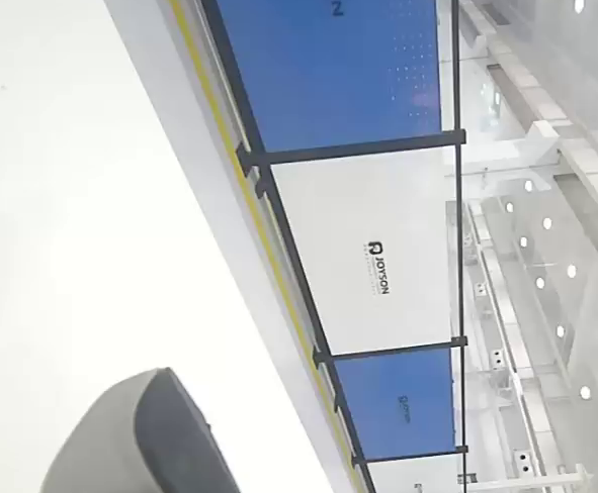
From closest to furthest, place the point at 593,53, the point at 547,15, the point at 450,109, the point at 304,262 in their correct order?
1. the point at 450,109
2. the point at 304,262
3. the point at 593,53
4. the point at 547,15

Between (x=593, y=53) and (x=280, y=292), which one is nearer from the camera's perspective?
(x=280, y=292)

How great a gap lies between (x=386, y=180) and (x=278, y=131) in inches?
18.15

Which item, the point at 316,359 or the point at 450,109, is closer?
the point at 450,109

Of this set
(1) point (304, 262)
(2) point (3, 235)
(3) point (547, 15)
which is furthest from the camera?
(3) point (547, 15)

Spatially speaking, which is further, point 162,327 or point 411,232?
point 411,232

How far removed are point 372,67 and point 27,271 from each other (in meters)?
1.768

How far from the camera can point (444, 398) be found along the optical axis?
2.491m

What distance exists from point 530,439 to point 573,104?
3.866m

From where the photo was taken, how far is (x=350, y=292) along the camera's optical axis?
2348mm

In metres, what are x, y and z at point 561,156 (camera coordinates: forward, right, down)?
(5.302, 3.029, -1.118)

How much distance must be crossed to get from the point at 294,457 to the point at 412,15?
63.03 inches

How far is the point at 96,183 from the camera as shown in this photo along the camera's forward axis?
36.7cm

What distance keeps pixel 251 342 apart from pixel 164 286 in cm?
18.6

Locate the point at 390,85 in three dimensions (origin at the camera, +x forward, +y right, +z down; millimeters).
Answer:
(1891, 348, -591)

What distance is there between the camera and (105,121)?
0.390 metres

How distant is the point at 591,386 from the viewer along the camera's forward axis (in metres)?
4.478

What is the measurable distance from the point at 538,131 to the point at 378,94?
4250mm

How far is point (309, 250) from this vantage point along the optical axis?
2.298 meters

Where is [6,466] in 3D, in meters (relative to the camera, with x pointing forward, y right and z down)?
(0.248, -0.145, 0.109)

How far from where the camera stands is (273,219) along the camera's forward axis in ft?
7.578

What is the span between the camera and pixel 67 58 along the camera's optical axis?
36.3 cm

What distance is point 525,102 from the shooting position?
5844 mm
